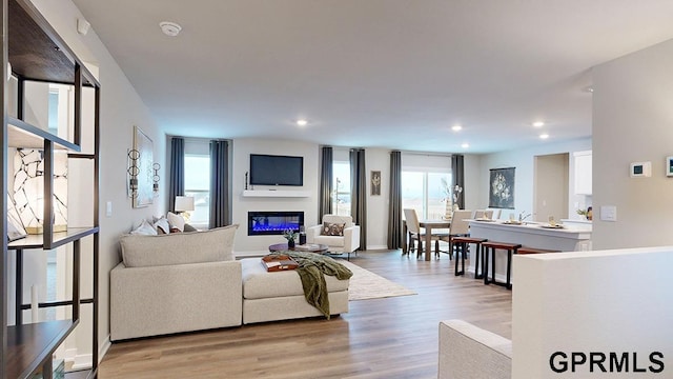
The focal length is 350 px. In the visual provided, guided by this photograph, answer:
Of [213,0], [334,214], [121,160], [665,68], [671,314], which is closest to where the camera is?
[671,314]

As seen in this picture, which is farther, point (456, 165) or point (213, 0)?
point (456, 165)

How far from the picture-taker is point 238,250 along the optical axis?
741cm

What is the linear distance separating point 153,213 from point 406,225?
507 cm

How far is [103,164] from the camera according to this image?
279 centimetres

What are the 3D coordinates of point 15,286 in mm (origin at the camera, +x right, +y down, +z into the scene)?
(-1662, 503, 1828)

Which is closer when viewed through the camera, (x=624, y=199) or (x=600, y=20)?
(x=600, y=20)

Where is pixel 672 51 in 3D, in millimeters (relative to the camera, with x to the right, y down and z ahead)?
(2379, -979, 2502)

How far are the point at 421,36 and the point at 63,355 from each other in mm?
3482

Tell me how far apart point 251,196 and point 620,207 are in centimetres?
611

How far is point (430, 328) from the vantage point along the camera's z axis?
3432 mm

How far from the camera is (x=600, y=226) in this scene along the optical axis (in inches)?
116

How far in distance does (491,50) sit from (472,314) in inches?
107

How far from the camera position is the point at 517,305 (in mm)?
1159

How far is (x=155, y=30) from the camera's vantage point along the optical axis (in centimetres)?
246

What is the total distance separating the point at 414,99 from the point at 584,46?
1.77 meters

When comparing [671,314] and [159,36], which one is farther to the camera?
[159,36]

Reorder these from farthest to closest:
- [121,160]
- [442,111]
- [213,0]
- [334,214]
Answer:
1. [334,214]
2. [442,111]
3. [121,160]
4. [213,0]

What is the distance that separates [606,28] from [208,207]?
6.95 meters

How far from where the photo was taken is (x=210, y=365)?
266 centimetres

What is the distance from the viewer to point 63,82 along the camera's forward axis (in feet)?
5.94

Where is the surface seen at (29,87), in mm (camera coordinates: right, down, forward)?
(-1862, -616, 2146)

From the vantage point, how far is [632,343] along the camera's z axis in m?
1.26
